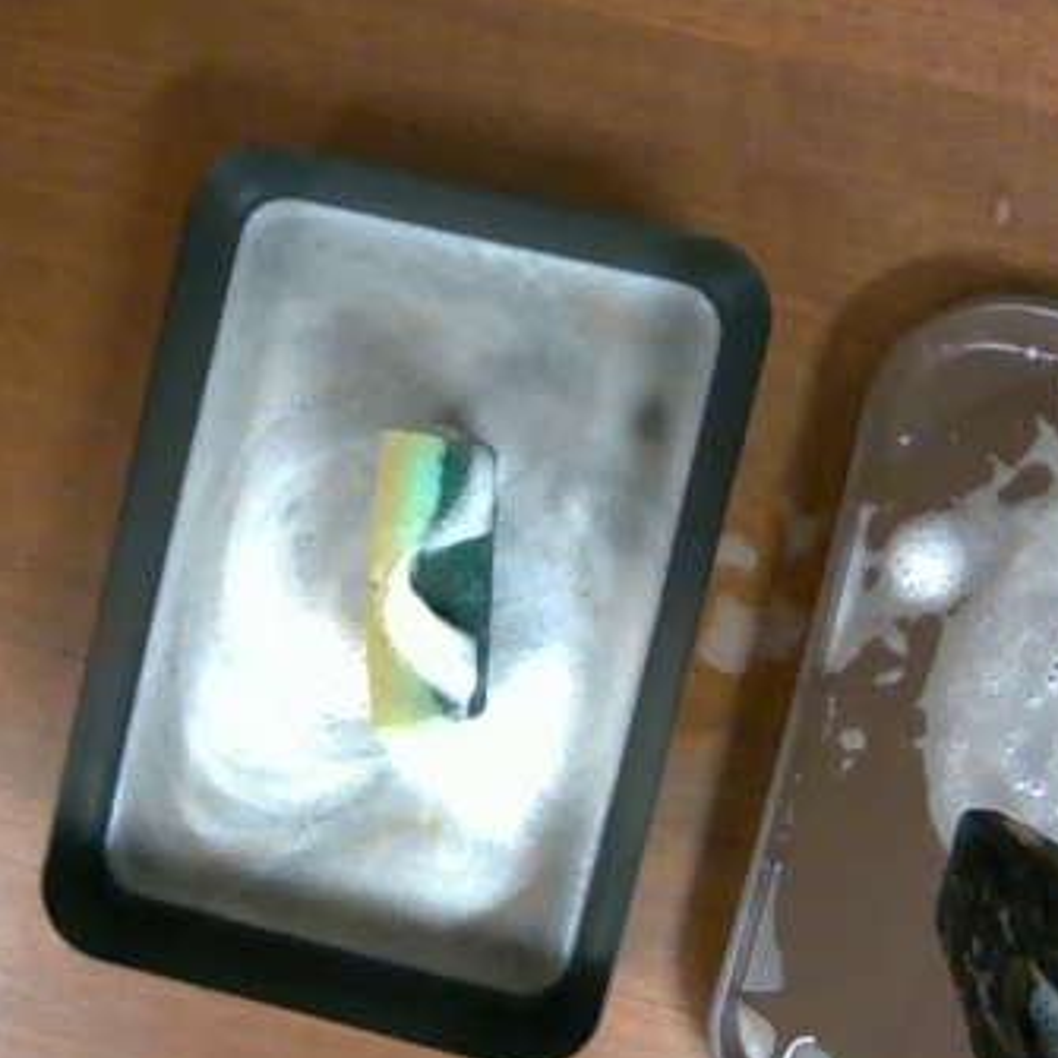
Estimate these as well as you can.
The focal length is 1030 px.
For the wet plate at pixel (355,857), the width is 19.4cm.
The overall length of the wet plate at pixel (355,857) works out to 27.8cm.
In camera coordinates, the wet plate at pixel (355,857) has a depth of 36.3cm.
